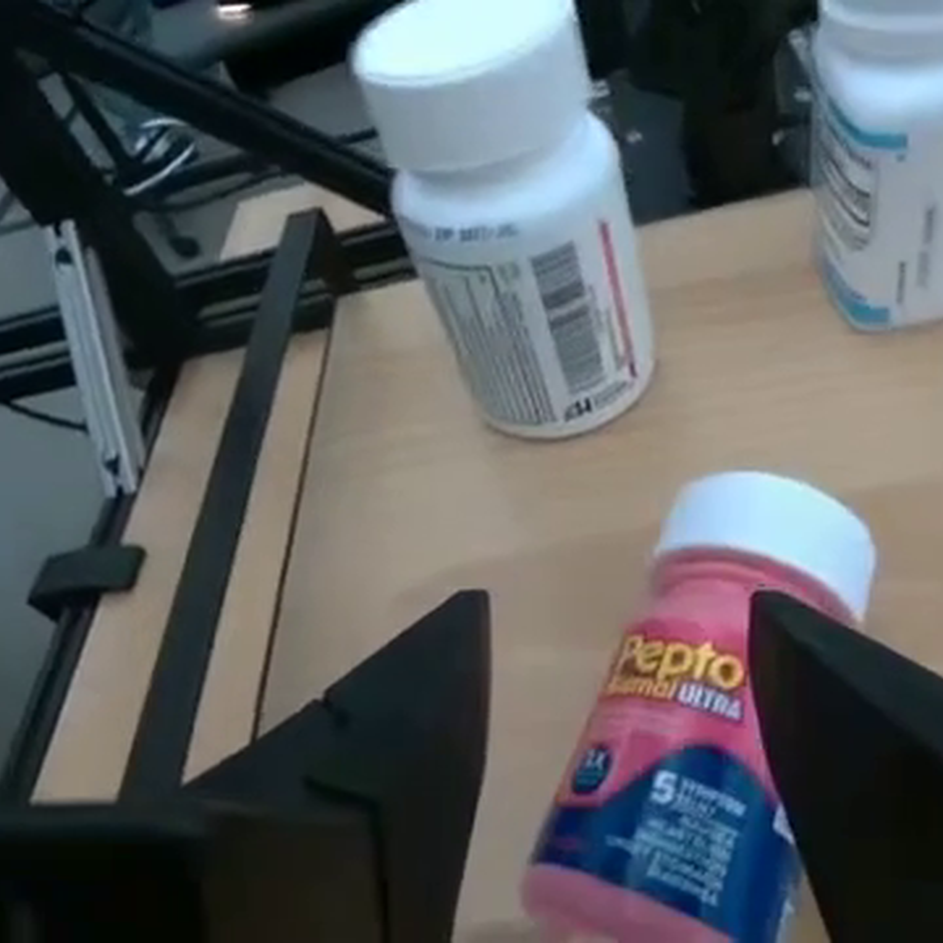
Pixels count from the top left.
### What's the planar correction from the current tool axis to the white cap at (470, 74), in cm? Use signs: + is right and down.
(-2.6, -7.1)

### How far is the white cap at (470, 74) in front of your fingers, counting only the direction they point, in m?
0.082

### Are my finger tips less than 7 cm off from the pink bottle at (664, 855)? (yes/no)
Yes.

